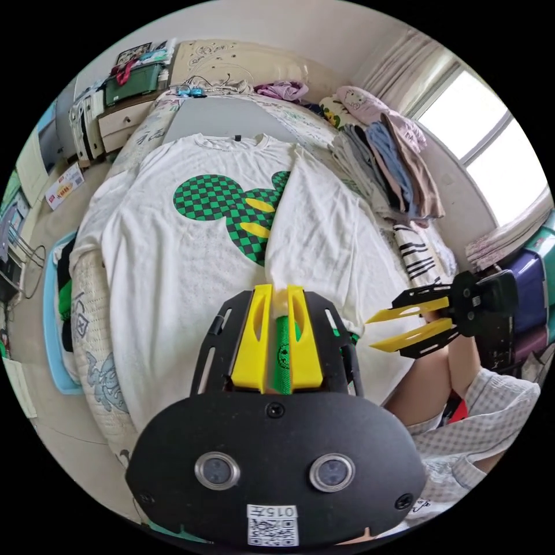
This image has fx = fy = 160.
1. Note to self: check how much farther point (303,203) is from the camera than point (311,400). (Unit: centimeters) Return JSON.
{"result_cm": 29.9}
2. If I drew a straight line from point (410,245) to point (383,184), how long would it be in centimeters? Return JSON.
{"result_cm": 27.2}
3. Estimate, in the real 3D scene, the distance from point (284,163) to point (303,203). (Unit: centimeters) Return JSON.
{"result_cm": 18.6}
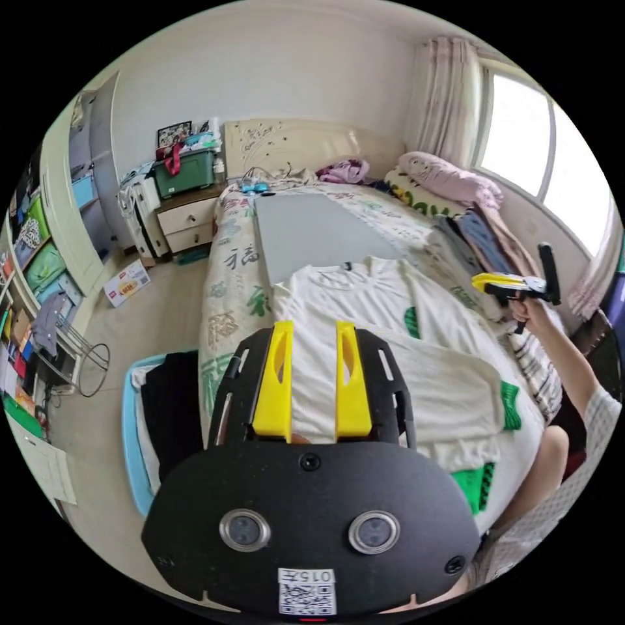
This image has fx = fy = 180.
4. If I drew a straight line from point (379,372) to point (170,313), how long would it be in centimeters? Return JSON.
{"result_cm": 151.5}
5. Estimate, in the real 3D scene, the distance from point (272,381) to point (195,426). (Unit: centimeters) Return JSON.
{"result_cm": 55.6}
